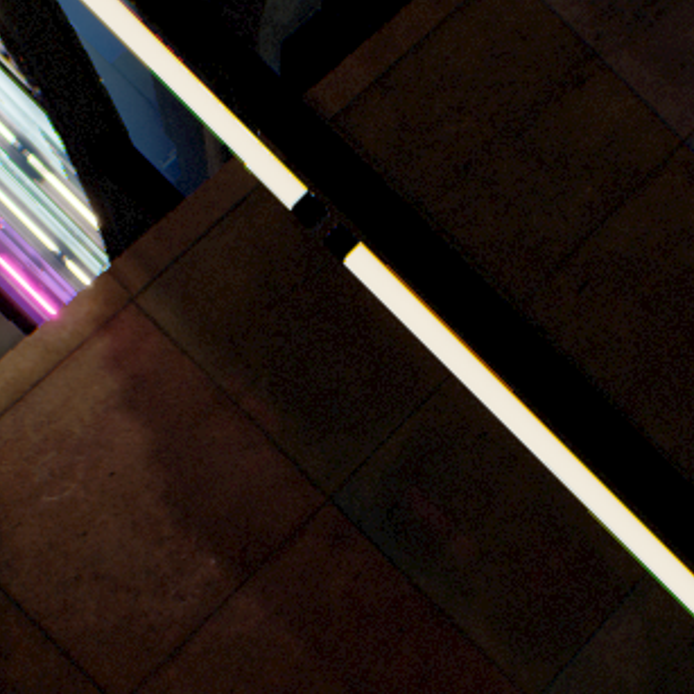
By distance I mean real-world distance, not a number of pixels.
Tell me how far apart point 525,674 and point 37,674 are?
2502 millimetres

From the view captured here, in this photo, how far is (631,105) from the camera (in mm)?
4625

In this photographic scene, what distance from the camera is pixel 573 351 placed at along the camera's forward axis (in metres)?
4.16

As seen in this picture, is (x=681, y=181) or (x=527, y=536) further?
(x=681, y=181)

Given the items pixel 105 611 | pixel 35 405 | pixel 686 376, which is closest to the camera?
pixel 105 611

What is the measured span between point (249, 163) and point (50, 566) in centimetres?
231

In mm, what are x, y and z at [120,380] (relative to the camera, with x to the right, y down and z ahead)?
(-1191, 205, 3784)

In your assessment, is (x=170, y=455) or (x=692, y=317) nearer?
(x=170, y=455)

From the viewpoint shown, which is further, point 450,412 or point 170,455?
point 450,412

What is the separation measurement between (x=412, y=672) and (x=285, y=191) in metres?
2.53

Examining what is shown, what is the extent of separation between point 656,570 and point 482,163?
2.77 m

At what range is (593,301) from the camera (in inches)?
167

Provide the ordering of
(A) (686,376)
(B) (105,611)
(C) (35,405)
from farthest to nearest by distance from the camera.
1. (A) (686,376)
2. (C) (35,405)
3. (B) (105,611)

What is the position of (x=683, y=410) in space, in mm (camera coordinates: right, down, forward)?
(1913, 393, 4153)

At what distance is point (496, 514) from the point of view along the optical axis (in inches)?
152

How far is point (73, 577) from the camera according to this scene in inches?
137

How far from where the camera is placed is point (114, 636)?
3432 millimetres

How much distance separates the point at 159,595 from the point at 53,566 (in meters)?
0.55

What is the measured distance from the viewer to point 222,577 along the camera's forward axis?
11.7ft

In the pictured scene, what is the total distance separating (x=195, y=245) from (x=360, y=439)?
1.38 m

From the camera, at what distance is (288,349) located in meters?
3.95

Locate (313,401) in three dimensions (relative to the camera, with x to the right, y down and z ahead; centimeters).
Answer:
(-19, 32, 389)

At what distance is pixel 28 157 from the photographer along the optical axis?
9.34 metres
